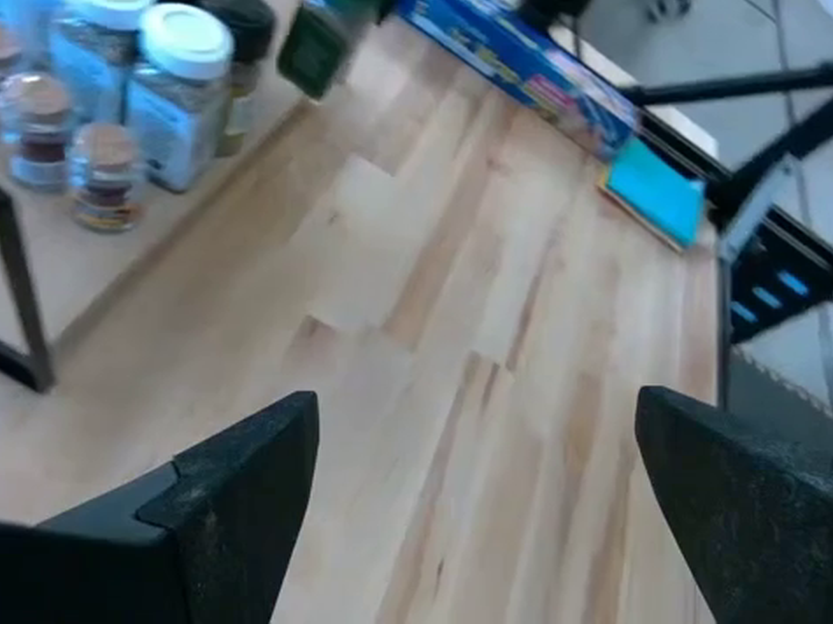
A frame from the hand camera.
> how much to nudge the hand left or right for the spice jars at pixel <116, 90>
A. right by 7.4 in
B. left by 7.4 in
B
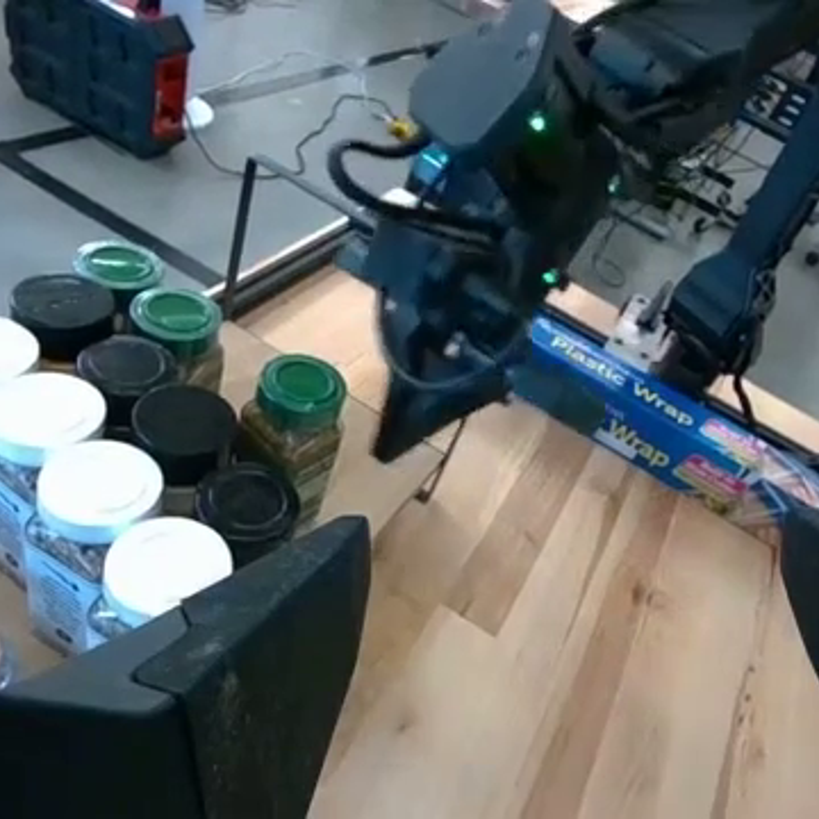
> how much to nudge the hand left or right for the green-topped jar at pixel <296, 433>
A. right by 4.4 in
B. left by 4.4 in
B
